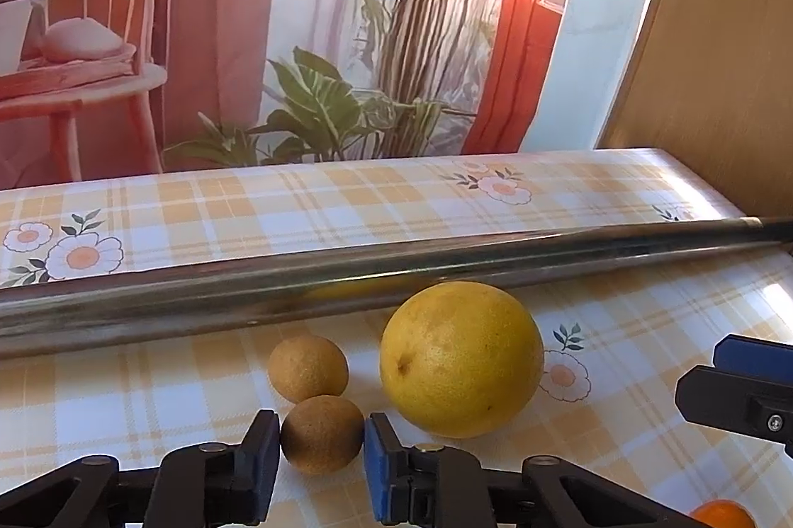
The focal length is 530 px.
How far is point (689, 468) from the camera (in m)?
0.19
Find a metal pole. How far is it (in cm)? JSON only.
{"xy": [160, 303], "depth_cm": 19.4}
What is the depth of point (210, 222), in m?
0.27
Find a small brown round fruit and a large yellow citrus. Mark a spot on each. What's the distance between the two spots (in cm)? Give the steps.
Small brown round fruit: pixel (322, 431), depth ≈ 14.9 cm
Large yellow citrus: pixel (460, 348), depth ≈ 16.2 cm
Offset in the image plane ≈ 4.9 cm
Depth offset = 16.2 − 14.9 = 1.3 cm
Distance = √(offset in the image plane² + depth offset²) = √(4.9² + 1.3²) = 5.1 cm
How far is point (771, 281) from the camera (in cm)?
31.9
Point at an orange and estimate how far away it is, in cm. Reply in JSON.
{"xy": [727, 517], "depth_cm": 13.3}
